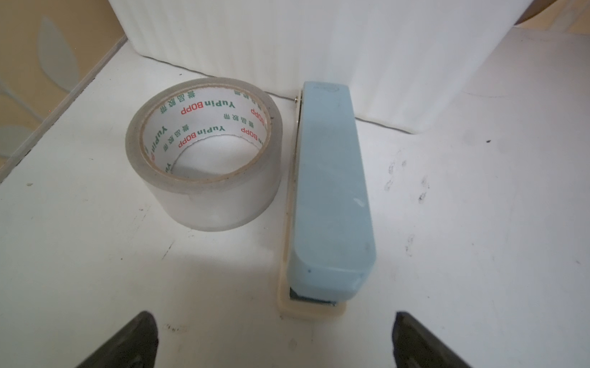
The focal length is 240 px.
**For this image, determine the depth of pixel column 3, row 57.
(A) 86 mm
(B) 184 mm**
(B) 184 mm

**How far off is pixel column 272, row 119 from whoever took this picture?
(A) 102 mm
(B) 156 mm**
(B) 156 mm

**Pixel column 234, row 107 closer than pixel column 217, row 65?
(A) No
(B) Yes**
(B) Yes

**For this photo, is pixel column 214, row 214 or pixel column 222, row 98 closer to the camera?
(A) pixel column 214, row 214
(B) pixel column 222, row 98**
(A) pixel column 214, row 214

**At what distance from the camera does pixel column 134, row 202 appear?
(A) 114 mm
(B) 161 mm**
(B) 161 mm

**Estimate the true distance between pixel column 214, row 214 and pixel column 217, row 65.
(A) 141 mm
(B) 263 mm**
(A) 141 mm

